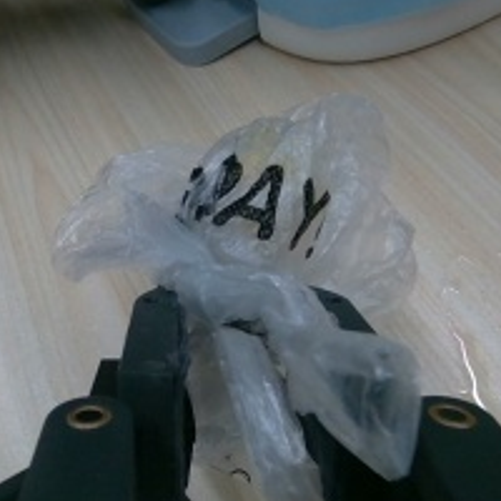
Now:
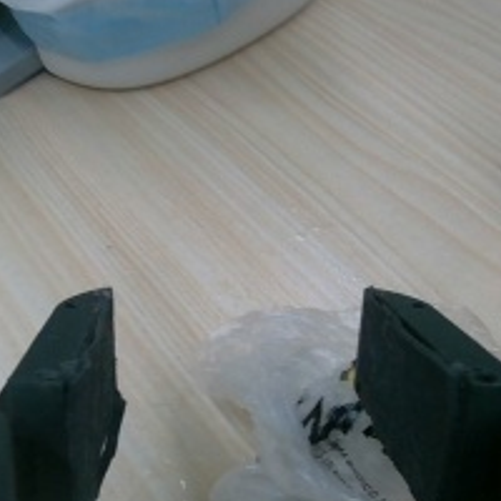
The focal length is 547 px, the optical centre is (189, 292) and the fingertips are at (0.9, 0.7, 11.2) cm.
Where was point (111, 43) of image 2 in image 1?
[340, 10]
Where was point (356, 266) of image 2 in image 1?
out of view
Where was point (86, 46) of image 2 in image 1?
[315, 12]
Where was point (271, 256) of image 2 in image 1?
out of view
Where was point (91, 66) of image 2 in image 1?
[315, 34]
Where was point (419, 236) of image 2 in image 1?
out of view
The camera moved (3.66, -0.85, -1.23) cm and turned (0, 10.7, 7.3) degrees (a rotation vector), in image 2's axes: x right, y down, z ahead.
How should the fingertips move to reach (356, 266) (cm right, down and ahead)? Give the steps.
Match in image 1: out of view, so can't triangulate
Depth by eye ≈ 19.9 cm
Right of the camera = (x - centre x) × depth / focal length = (356 - 189) × 19.9 / 547 = 6.1 cm
Down from the camera = (y - centre y) × depth / focal length = (266 - 292) × 19.9 / 547 = -0.9 cm
Offset = (right, down, depth) - fingertips = (6.1, -0.9, 19.9) - (0.9, 0.7, 11.2) = (5.2, -1.6, 8.7) cm
Is that point where the fingertips would close? no
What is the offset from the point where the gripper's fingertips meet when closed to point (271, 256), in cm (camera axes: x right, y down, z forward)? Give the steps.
Match in image 1: out of view, so can't triangulate
Depth by eye ≈ 20.0 cm
Right of the camera = (x - centre x) × depth / focal length = (271 - 189) × 20.0 / 547 = 3.0 cm
Down from the camera = (y - centre y) × depth / focal length = (256 - 292) × 20.0 / 547 = -1.3 cm
Offset = (right, down, depth) - fingertips = (3.0, -1.3, 20.0) - (0.9, 0.7, 11.2) = (2.1, -2.0, 8.8) cm
Is that point where the fingertips would close? no
